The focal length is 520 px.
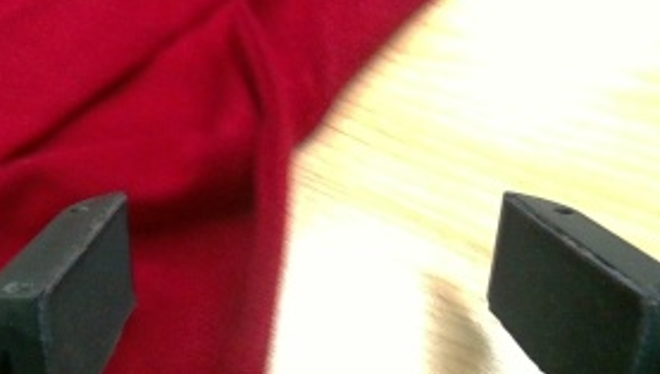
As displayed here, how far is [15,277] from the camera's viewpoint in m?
0.063

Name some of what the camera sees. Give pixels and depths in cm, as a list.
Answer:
- cloth [1, 89]: 12.1 cm

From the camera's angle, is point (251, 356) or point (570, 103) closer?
point (251, 356)

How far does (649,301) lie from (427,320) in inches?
2.21

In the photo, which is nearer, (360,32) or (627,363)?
(627,363)

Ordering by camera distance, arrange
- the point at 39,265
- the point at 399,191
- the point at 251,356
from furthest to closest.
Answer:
the point at 399,191, the point at 251,356, the point at 39,265

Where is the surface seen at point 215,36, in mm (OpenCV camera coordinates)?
(-32, -42, 143)

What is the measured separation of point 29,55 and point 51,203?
5.1 cm

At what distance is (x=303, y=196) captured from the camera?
0.124 meters

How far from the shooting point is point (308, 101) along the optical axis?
13.2cm

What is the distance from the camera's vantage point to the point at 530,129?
150mm

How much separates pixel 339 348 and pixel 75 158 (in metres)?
0.071

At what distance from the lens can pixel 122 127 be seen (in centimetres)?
12.2

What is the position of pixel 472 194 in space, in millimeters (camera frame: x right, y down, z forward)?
(36, 2, 137)

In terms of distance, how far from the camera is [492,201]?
0.137 m

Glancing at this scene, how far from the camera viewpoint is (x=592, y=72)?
164 mm

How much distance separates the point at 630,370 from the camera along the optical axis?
0.227 feet
